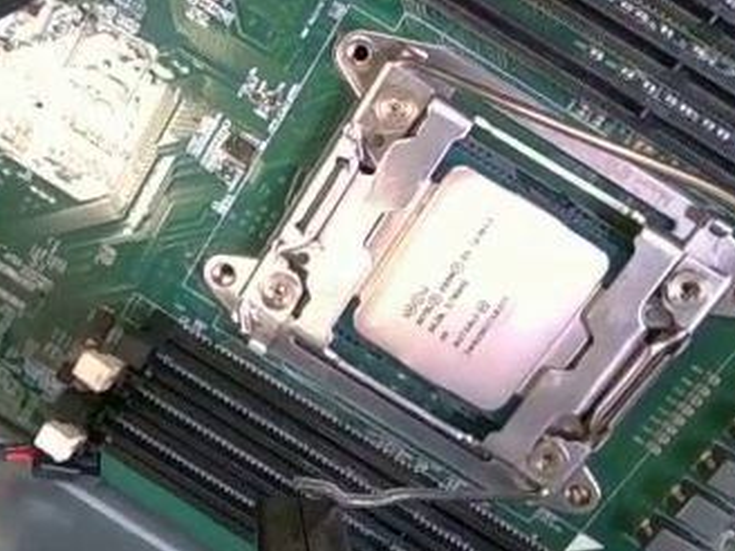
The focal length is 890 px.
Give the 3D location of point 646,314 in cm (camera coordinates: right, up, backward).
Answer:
(5.6, -0.8, -19.1)

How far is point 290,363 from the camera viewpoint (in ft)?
0.65

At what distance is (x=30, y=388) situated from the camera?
8.11 inches

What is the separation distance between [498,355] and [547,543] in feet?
0.17

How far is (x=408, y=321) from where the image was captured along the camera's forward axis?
0.620 ft

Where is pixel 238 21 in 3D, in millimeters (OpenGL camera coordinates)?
(-27, 53, -183)

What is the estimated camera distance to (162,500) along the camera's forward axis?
0.687ft

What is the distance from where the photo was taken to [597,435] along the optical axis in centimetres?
19.7

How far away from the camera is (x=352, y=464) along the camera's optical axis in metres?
0.20

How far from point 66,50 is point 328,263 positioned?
73 millimetres

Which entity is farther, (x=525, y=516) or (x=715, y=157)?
(x=525, y=516)

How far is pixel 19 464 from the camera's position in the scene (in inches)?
7.77

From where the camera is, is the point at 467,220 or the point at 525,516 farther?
the point at 525,516

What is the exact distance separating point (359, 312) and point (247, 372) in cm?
3.1

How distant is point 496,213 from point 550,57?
32mm

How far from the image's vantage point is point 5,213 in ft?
0.64

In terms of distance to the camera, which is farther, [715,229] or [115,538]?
[115,538]

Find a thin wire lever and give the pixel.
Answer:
[375, 498]
